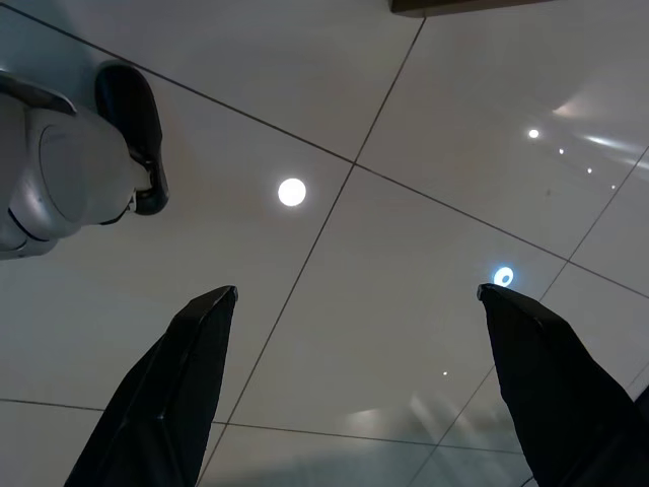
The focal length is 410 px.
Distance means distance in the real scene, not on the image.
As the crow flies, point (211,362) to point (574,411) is 6.9 cm.
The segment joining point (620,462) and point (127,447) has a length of 7.7 cm.
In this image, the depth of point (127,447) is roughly 6.3 cm.
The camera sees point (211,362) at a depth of 8.8 cm.
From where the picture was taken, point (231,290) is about 10.7 cm away.
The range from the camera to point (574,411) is 7.0 cm.
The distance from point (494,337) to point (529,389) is 2.0 cm.
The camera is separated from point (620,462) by 6.5 cm.
